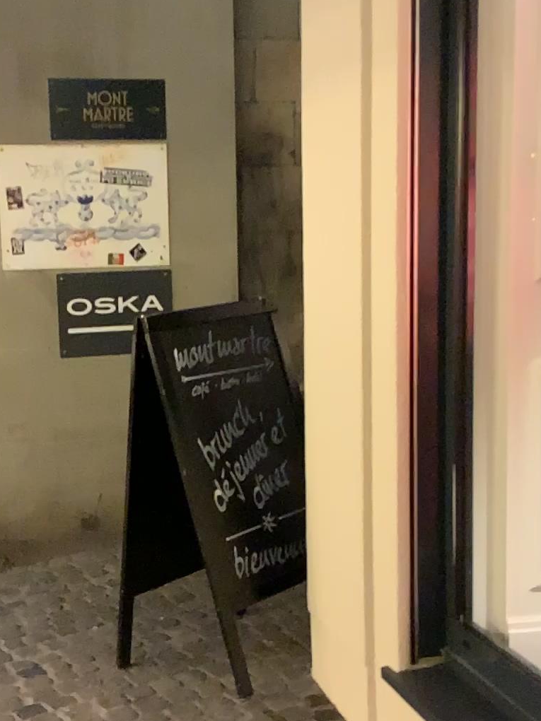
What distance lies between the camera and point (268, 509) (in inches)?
150

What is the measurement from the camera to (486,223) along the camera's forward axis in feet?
9.38

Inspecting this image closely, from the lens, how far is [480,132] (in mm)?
2840

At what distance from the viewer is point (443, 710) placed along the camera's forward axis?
9.12 feet

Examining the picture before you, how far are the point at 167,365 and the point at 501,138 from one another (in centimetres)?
133

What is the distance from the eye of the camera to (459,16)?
2.80 m

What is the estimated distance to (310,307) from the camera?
3.14 m

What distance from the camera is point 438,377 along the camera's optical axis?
294cm

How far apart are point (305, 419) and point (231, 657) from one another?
831 millimetres

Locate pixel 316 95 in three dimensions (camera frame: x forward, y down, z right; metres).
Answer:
(2.99, -0.70, 0.12)

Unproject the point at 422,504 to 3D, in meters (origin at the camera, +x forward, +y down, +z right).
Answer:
(2.98, 0.38, 0.40)

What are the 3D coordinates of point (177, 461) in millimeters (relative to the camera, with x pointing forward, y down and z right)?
(3549, 322, -293)

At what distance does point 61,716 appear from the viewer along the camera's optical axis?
135 inches

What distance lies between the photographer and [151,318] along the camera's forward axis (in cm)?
373
